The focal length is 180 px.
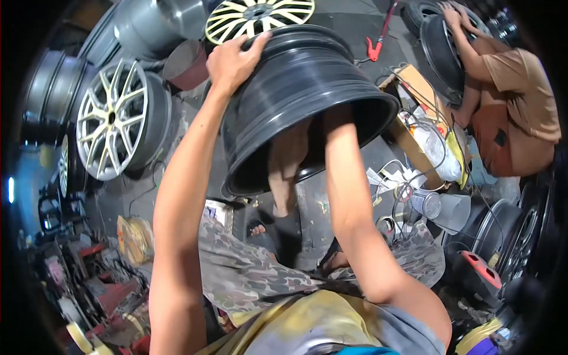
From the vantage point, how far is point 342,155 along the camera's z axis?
327 millimetres

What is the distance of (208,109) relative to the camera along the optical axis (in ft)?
0.790

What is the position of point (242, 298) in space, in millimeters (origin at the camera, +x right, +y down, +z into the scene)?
(-105, 259, 347)

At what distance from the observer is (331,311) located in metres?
0.196

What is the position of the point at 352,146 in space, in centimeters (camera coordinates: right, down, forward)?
(12.0, -7.2, 32.7)

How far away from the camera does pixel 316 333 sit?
15.5 cm

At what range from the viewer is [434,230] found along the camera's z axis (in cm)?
62.6

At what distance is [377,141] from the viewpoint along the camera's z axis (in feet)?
2.198

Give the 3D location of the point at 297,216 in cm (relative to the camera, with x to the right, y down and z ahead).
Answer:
(3.4, 12.5, 72.2)

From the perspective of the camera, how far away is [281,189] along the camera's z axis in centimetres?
54.1

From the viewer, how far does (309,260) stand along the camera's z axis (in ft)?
2.422

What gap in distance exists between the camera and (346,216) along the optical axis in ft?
1.048
